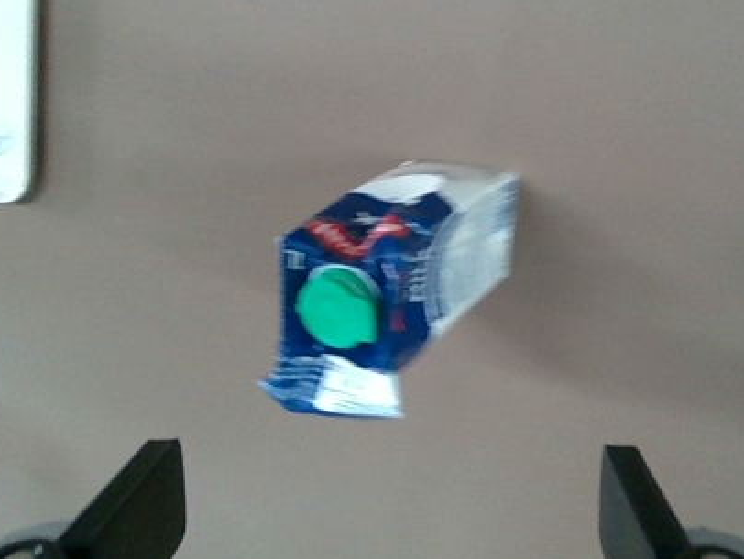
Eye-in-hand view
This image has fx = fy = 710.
The camera is separated from the green cap at [334, 303] by 0.282 meters.
Relative to the jaws, the side-to-side position of the green cap at [334, 303] is 0.032 meters left.
